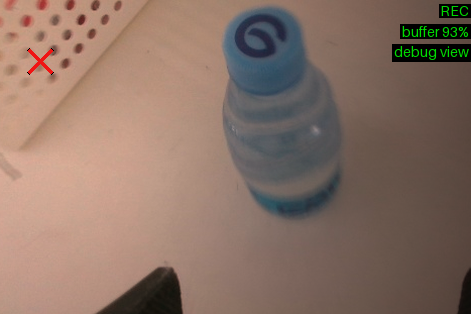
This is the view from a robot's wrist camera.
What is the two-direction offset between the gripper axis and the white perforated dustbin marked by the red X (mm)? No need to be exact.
Left: 186mm, up: 38mm.

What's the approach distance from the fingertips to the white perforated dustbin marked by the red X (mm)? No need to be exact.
232mm.

